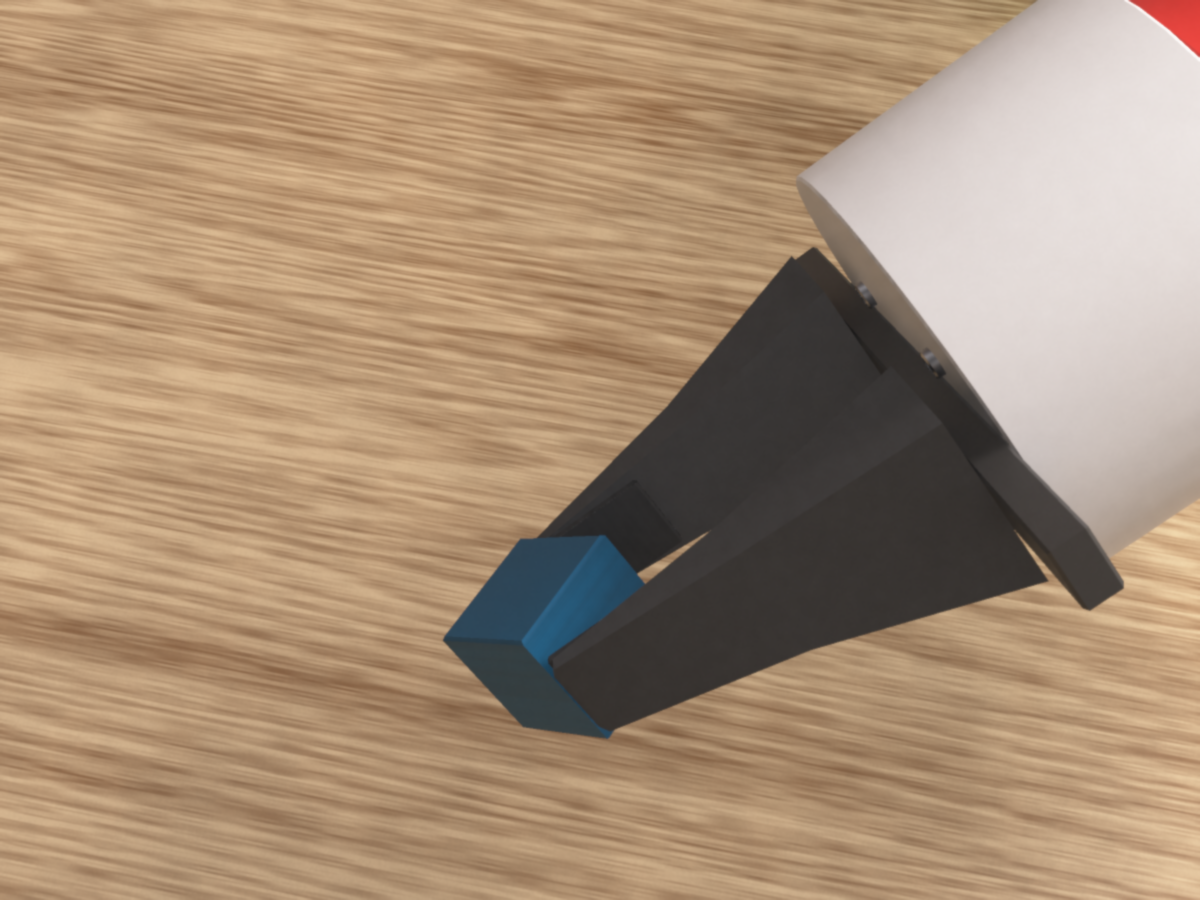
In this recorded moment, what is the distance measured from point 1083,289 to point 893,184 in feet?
0.102

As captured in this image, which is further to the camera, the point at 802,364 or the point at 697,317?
the point at 697,317

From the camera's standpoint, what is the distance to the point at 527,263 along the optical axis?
20.96 inches

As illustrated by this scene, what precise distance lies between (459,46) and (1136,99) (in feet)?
1.397

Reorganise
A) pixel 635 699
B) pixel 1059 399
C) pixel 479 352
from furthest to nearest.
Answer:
1. pixel 479 352
2. pixel 635 699
3. pixel 1059 399

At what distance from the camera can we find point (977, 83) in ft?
0.701

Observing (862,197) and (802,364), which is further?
(802,364)

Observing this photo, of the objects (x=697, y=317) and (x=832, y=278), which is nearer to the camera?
(x=832, y=278)

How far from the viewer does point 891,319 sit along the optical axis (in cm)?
24.3

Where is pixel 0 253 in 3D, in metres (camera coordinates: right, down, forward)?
(-0.214, -0.070, 0.526)

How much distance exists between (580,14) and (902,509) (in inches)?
17.32

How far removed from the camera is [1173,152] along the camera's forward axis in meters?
0.195

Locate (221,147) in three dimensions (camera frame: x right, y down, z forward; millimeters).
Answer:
(-143, -114, 556)

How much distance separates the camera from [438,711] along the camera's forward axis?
443 mm

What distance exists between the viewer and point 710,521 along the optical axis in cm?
26.4

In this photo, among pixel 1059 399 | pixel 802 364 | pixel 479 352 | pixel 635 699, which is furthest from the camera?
pixel 479 352

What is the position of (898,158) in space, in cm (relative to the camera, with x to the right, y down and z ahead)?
(4.3, -4.2, 21.3)

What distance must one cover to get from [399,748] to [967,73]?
0.286 meters

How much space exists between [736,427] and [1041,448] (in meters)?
0.067

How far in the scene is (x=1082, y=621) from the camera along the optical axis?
46.6 cm

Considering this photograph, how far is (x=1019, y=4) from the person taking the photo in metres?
0.612

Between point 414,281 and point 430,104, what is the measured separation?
0.283ft

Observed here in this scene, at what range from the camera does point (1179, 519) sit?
1.596 feet
